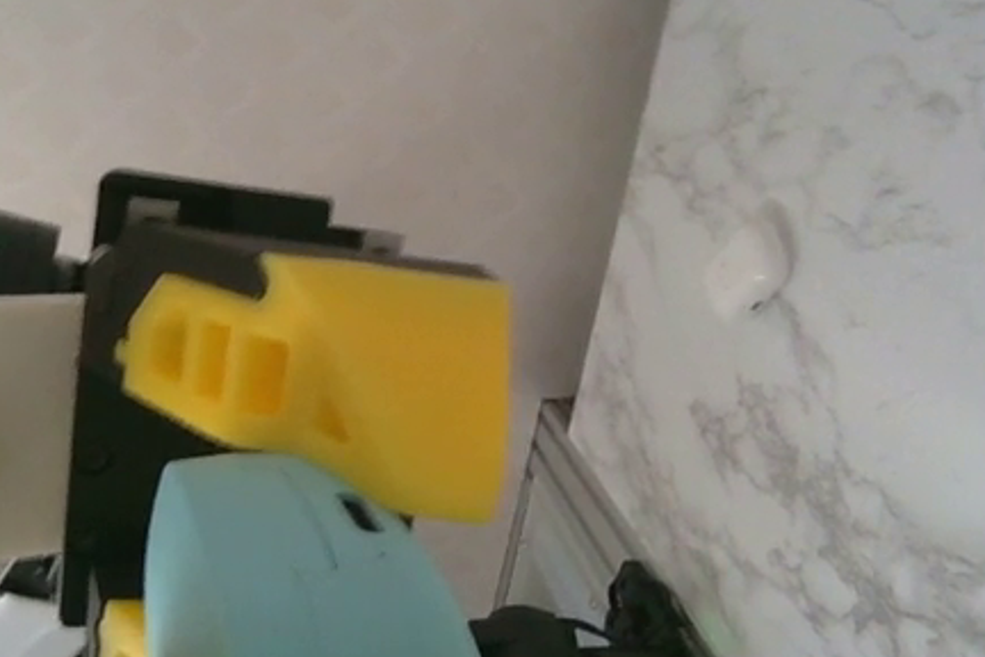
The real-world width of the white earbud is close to 6 cm.
